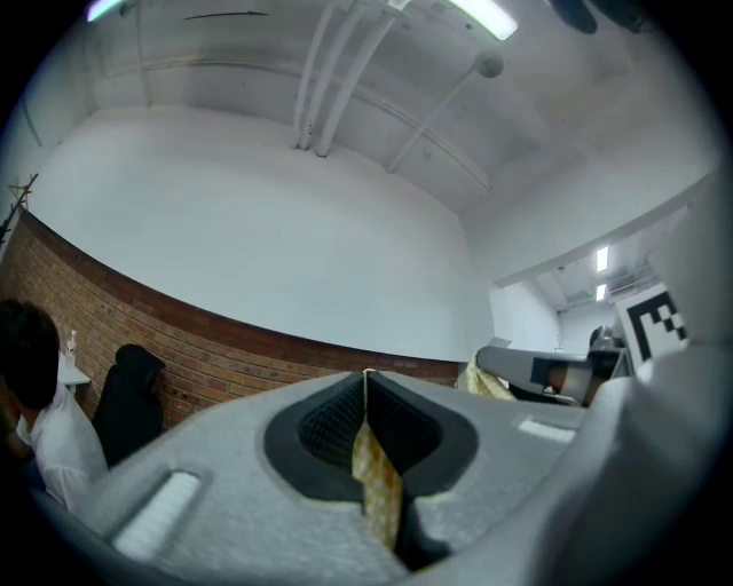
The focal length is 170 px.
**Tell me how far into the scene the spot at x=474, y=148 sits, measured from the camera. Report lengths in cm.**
128.0 cm

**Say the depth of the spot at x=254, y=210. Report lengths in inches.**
33.3 in

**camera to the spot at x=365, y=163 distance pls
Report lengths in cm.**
140.8 cm

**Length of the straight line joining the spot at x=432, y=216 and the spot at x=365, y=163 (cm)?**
82.9 cm

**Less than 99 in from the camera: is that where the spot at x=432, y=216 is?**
yes

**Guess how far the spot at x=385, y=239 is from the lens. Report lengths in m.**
1.208 m

